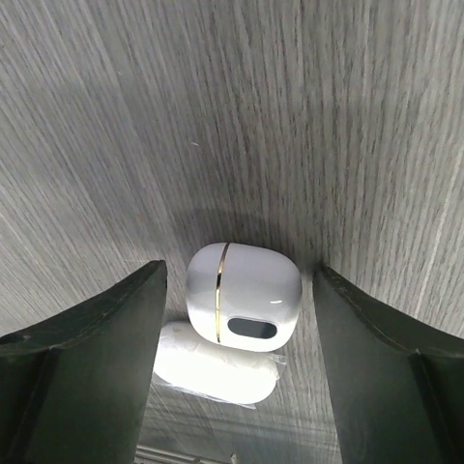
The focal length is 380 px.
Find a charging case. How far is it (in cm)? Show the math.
Location: (243, 287)
Edges: (187, 287), (299, 306)
Size in the image = sqrt((299 - 187)^2 + (306 - 287)^2) = 114 px
Actual size: about 4.2 cm
Depth = focal length * actual size / size in the image = 380 * 4.2 / 114 = 14.0 cm
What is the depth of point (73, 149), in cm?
13.0
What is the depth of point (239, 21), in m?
0.092
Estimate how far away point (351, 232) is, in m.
0.131
